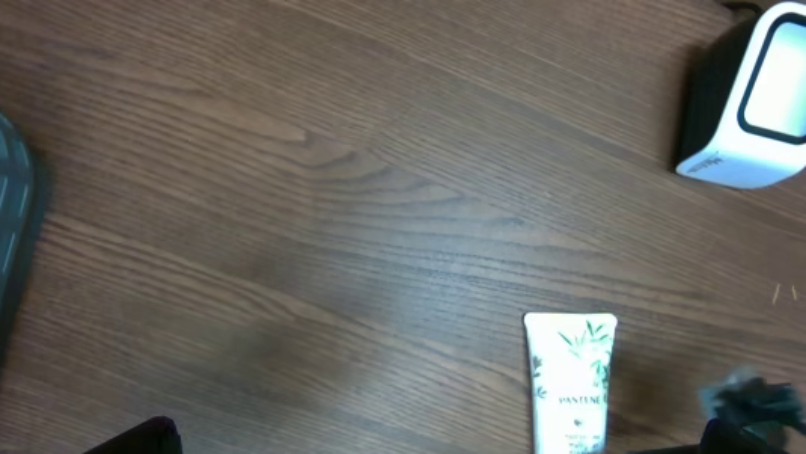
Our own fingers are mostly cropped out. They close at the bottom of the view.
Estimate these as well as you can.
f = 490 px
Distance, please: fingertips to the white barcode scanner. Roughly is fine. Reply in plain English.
Around 16 inches, I'd say.

